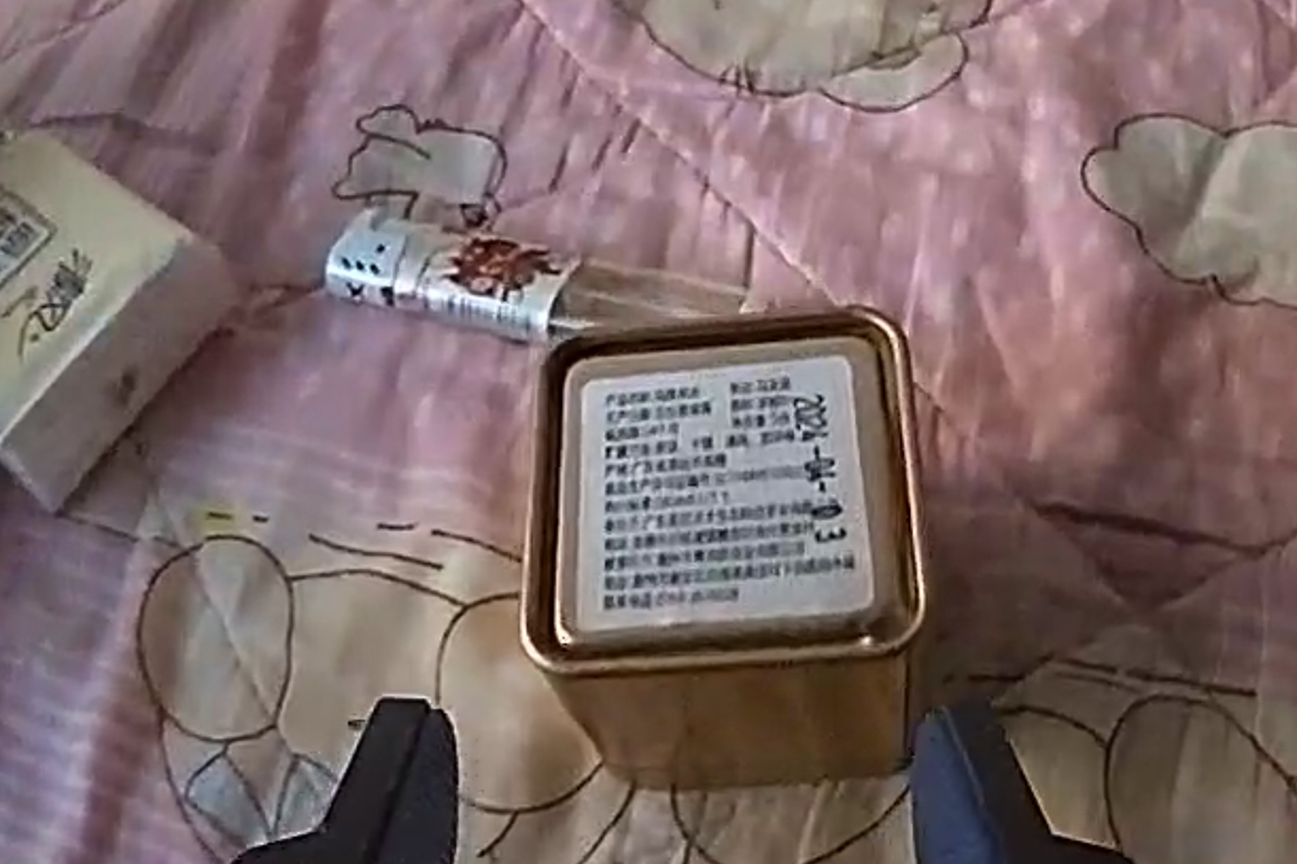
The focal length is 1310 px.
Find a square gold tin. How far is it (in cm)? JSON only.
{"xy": [729, 527], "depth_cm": 15.3}
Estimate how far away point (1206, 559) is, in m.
0.188
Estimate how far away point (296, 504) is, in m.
0.219
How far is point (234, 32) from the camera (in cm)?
28.6
